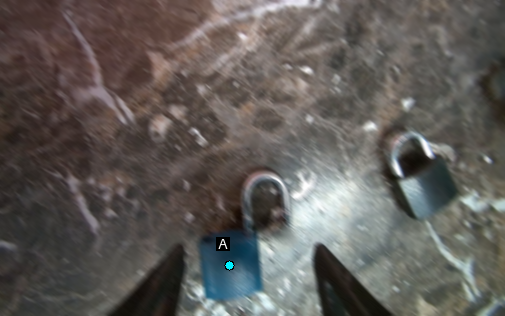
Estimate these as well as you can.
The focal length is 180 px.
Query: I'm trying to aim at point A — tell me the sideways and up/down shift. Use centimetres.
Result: Left 1.0 centimetres, down 1.8 centimetres
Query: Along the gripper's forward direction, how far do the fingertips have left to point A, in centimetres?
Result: 0.6 centimetres
